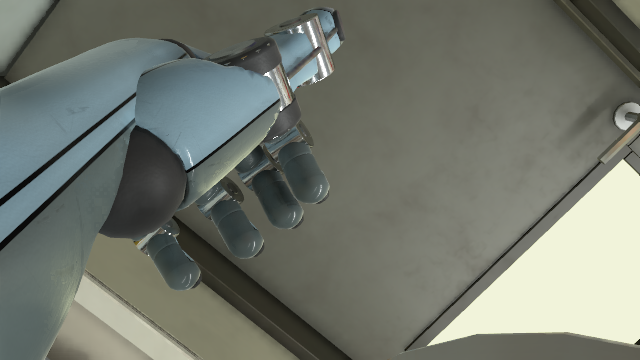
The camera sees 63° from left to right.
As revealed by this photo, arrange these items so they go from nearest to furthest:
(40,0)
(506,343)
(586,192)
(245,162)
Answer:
(506,343), (245,162), (40,0), (586,192)

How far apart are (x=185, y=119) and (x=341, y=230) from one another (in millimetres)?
1040

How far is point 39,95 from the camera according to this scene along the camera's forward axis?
3.52 inches

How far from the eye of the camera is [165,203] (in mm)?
106

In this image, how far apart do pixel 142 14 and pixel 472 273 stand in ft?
2.895

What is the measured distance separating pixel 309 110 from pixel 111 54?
0.969 metres

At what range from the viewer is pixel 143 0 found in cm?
103.5

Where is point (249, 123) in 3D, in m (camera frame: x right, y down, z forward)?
(-0.017, -0.014, 0.125)

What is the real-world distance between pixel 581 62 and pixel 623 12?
0.132 metres

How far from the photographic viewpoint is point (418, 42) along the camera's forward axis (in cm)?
104.6

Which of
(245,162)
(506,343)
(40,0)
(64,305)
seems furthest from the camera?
(40,0)

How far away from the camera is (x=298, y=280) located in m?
1.169

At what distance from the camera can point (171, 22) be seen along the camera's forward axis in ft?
3.424

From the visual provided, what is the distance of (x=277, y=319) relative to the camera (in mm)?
1116

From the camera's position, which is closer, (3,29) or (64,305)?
(64,305)

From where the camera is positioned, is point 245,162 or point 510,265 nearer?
point 245,162

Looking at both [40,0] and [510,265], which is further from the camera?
[510,265]

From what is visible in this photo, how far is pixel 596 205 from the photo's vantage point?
1133 millimetres

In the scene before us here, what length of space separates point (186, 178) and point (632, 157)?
1185mm

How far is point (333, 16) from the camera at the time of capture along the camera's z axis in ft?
0.596

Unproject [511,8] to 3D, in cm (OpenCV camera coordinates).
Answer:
(37.6, -33.7, 102.8)

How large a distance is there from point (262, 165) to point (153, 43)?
10.1cm

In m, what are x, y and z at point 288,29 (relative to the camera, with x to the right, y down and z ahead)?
(-0.010, -0.046, 0.159)
